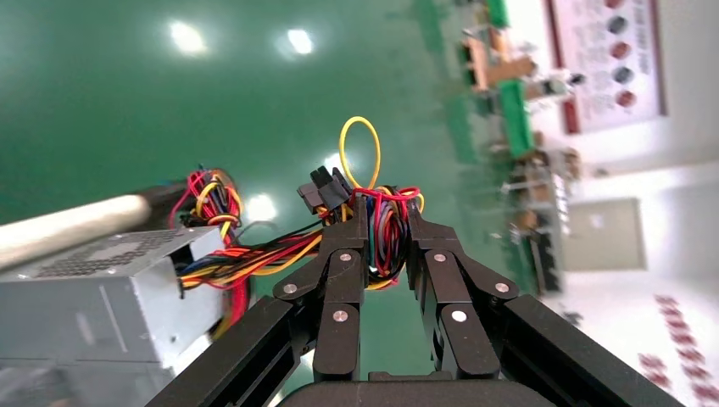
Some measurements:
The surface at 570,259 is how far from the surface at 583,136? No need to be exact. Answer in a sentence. The distance is about 2.2 m.
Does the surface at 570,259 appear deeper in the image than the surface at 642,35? yes
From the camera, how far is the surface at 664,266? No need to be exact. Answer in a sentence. The surface at 664,266 sits about 6.0 m away.
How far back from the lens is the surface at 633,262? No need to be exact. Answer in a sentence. Its depth is about 6.2 m.
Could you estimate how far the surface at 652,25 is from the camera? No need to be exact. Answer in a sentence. The surface at 652,25 sits about 5.1 m away.
